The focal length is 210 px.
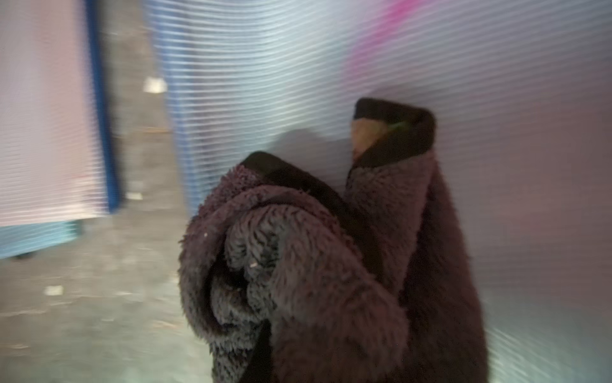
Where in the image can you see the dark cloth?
[314, 259]

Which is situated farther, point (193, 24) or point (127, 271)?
point (127, 271)

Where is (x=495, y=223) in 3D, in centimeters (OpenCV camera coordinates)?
(7.8, 1.3, 8.6)

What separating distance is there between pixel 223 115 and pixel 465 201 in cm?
11.6

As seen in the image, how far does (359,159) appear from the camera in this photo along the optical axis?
0.09 meters

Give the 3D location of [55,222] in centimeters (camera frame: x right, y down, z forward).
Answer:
(-17.0, 2.1, 14.7)

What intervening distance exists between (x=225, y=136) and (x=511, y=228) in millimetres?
131

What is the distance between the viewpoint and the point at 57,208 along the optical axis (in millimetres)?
145

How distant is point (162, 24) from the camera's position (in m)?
0.12

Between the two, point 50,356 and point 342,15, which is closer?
point 342,15

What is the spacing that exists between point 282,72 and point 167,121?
0.07 meters

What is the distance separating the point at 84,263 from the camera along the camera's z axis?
148 mm

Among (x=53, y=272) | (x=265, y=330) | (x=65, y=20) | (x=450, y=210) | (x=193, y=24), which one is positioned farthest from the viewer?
(x=53, y=272)

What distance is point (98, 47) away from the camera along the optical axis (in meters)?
0.13

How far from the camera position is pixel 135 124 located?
128mm

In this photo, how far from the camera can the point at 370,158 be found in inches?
3.30

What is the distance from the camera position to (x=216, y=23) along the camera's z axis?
106mm

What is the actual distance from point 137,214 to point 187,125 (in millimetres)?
63
